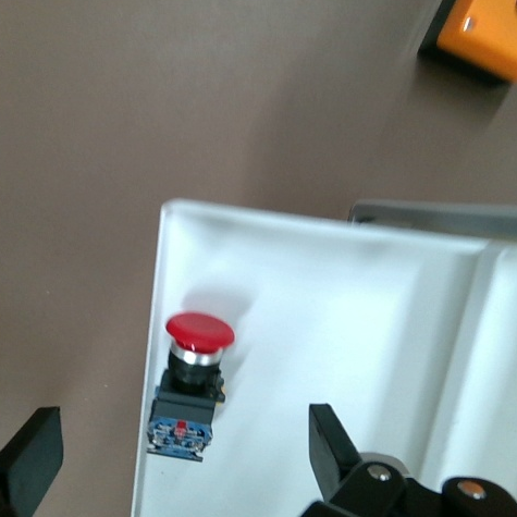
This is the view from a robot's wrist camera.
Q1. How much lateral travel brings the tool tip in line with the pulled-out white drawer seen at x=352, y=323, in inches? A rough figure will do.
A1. About 4 in to the right, I think.

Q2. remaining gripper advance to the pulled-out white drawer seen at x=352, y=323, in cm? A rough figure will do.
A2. It's 9 cm.

